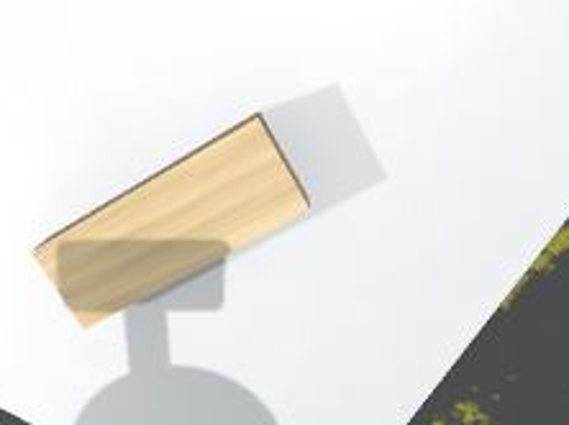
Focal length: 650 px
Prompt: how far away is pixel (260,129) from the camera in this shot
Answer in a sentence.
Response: Pixel (260,129) lies at roughly 247 mm from the camera.

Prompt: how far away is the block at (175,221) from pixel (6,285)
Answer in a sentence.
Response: distance from pixel (6,285) to the block at (175,221) is roughly 96 mm

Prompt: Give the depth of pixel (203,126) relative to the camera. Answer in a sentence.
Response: Pixel (203,126) is at a depth of 267 mm.

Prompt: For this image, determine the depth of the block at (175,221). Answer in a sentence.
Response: The camera sees the block at (175,221) at a depth of 256 mm.

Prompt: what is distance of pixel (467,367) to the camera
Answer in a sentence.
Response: Judging by eye, pixel (467,367) is 299 mm from the camera.

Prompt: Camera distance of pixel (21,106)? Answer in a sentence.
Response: The distance between the lens and pixel (21,106) is 263 mm.

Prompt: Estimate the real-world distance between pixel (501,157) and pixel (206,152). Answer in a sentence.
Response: Pixel (501,157) and pixel (206,152) are 113 mm apart.

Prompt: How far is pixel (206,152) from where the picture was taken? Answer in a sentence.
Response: Measured from the camera, pixel (206,152) is 249 mm away.

